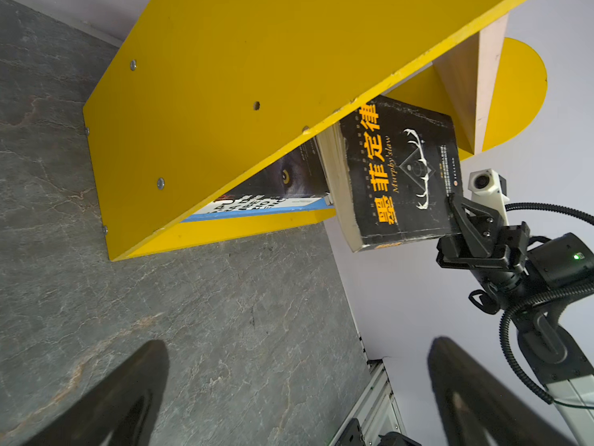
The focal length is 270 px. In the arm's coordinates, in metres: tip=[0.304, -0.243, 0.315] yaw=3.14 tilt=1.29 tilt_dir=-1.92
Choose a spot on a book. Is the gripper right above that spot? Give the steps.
Book: at (388, 151)
Spot straight below the gripper: (39, 405)
Gap right in the image ≈ 0.125 m
Gap up in the image ≈ 0.187 m
Image right, in the arm's axes = (cos(yaw), sin(yaw)) = (cos(3.14), sin(3.14)) = (-1.000, 0.002)
Image up, in the arm's axes = (-sin(yaw), cos(yaw)) = (-0.002, -1.000)
Move = gap right * image right + gap up * image up = 0.125 * (-1.000, 0.002) + 0.187 * (-0.002, -1.000) = (-0.125, -0.187) m
Target = tip + move = (0.304, -0.243) + (-0.125, -0.187) = (0.179, -0.430) m
Length of the move = sqrt((-0.125)^2 + (-0.187)^2) = 0.225 m
Lined up (within 0.02 m)? 0.225 >= 0.02, so no
